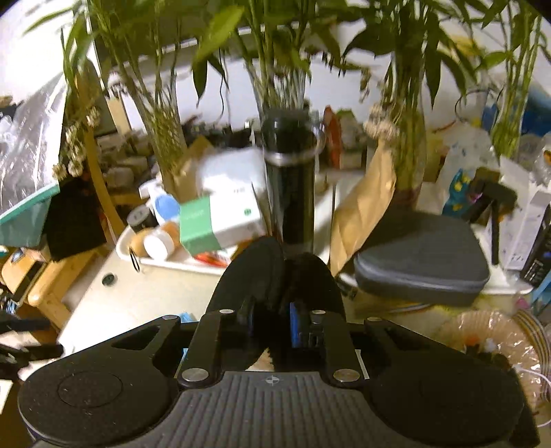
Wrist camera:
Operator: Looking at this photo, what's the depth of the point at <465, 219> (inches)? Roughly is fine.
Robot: 16 inches
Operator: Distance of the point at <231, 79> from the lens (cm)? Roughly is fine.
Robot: 86 centimetres
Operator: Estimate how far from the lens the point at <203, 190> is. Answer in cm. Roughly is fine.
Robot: 49 centimetres
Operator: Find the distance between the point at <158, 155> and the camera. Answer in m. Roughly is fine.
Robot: 0.51 metres
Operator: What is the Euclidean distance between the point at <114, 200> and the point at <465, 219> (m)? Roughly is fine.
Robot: 1.08 metres
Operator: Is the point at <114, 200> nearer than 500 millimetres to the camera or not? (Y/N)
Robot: N
